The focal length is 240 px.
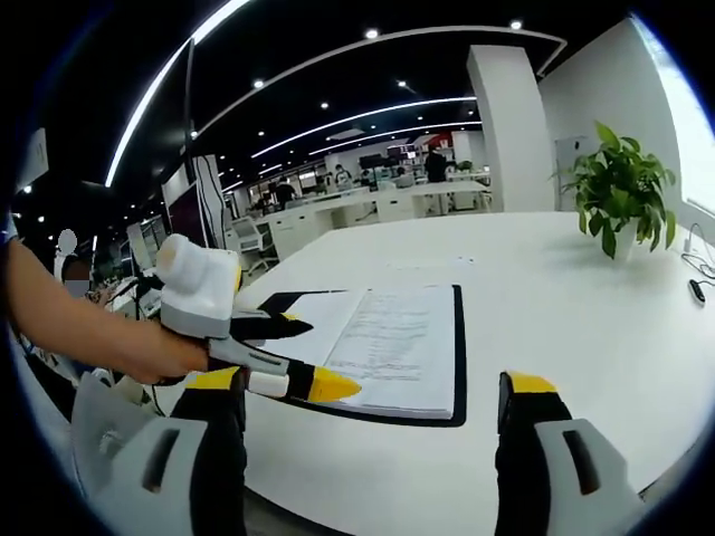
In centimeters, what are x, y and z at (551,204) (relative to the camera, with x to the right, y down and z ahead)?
(225.6, -84.7, 214.7)

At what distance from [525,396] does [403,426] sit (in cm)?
18.9

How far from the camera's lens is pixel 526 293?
15.14 inches

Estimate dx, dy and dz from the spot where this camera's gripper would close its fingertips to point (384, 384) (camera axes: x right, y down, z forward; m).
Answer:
(0.018, 0.075, 0.142)

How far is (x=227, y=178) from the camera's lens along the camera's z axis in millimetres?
5095

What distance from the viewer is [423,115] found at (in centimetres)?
521.9

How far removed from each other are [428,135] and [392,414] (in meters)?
6.905

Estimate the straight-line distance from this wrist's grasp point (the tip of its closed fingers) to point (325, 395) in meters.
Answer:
0.090

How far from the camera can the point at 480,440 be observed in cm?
17.5

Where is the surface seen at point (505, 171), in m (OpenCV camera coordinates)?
(1.580, -1.173, 2.175)

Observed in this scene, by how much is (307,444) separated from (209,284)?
0.670 feet

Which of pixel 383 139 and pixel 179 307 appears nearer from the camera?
pixel 179 307

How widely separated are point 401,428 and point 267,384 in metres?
0.152

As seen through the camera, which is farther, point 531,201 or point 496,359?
point 531,201

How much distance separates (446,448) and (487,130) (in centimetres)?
318.8

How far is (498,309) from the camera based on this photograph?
0.365 m

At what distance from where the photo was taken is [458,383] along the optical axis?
253 mm

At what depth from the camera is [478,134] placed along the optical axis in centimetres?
530.5

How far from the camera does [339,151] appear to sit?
19.079 feet

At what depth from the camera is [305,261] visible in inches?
33.83

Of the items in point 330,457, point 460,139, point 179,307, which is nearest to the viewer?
point 179,307

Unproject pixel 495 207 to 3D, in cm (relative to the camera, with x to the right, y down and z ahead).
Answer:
(167.6, -87.5, 267.1)

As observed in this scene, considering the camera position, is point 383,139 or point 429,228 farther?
point 383,139

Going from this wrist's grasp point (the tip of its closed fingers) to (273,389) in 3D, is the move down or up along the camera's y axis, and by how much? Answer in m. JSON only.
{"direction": "down", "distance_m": 0.032}

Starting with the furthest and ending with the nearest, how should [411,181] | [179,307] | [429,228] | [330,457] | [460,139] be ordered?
[460,139]
[411,181]
[429,228]
[330,457]
[179,307]

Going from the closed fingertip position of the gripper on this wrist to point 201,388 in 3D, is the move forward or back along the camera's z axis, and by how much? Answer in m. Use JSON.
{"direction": "back", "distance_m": 0.056}

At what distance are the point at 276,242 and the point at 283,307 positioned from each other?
2673 mm
